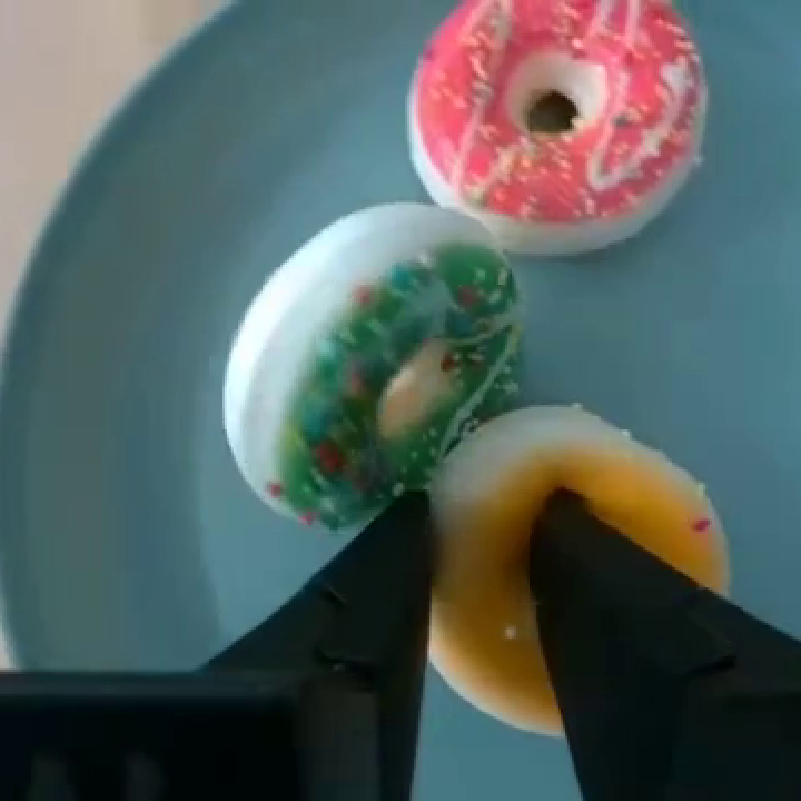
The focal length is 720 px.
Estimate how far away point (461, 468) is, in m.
0.099
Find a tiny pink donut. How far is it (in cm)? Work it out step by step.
Location: (564, 185)
Endpoints: (410, 127), (701, 127)
Span in pixels = 701 - 410 = 291 px
True span ≈ 4.5 cm
Distance = focal length · true span / span in pixels = 720 · 4.5 / 291 = 11.1 cm
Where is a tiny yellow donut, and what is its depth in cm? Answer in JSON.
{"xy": [548, 448], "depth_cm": 9.8}
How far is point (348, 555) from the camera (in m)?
0.082
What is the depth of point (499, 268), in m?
0.101
